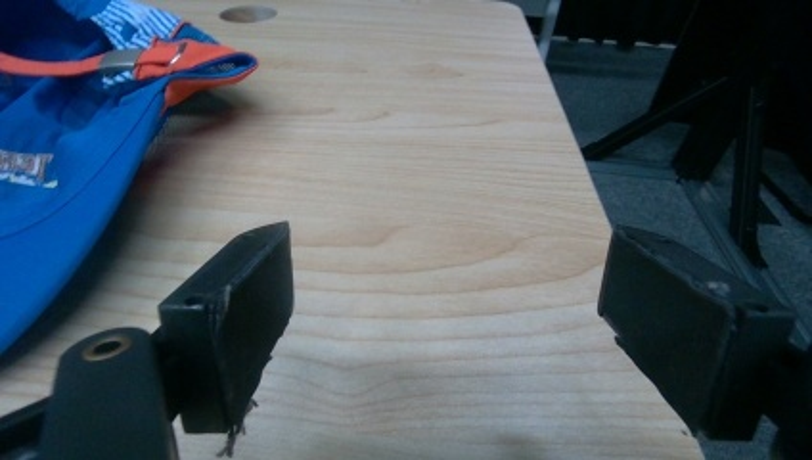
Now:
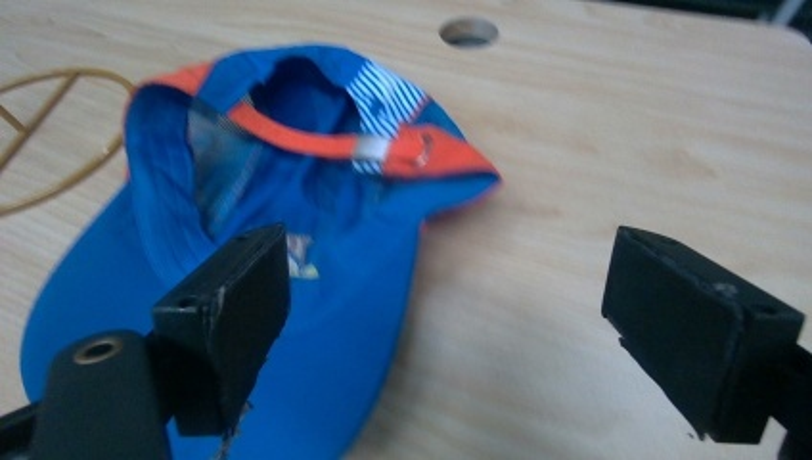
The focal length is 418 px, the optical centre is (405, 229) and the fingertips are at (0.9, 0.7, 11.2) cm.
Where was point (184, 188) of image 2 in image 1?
out of view
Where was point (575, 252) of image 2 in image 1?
[350, 131]
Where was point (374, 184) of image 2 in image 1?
[129, 96]
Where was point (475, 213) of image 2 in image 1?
[252, 120]
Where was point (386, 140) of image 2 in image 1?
[137, 52]
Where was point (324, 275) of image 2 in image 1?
[62, 181]
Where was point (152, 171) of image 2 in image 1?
out of view
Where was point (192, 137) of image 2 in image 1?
out of view
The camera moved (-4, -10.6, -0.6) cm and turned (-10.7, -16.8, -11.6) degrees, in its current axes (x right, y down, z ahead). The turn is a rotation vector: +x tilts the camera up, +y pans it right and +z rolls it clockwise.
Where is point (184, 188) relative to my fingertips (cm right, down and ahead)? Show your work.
Match in image 1: out of view, so can't triangulate
Depth by eye ≈ 23.2 cm
Right of the camera = (x − centre x) × depth ÷ focal length = (184 − 405) × 23.2 ÷ 418 = -12.3 cm
Down from the camera = (y − centre y) × depth ÷ focal length = (188 − 229) × 23.2 ÷ 418 = -2.3 cm
From the fingertips = (right, down, depth) − fingertips = (-12.3, -2.3, 23.2) − (0.9, 0.7, 11.2) = (-13.2, -3.0, 12.0) cm
Between the fingers? no
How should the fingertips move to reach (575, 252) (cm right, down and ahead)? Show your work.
Match in image 1: (350, 131)
Lens distortion: small
Corrected for the turn = (350, 131) rotated by (10.7, 16.8, 11.6) degrees = (505, 45)
Shift in y = 45 − 252 = -207 px
Pixels from centre = 45 − 229 = -184 px
Depth = (focal length × move down − pixels from centre × move ahead) ÷ shift = (418 × (-10.6) − (-184) × (-0.6)) ÷ (-207) = (-4430.8 − 110.4) ÷ (-207) = -4541.2 ÷ (-207) = 21.9 cm
Right of the camera = (x − centre x) × depth ÷ focal length = (575 − 405) × 21.9 ÷ 418 = 8.9 cm
Down from the camera = (y − centre y) × depth ÷ focal length = (252 − 229) × 21.9 ÷ 418 = 1.2 cm
From the fingertips = (right, down, depth) − fingertips = (8.9, 1.2, 21.9) − (0.9, 0.7, 11.2) = (8.0, 0.5, 10.7) cm
Between the fingers? no
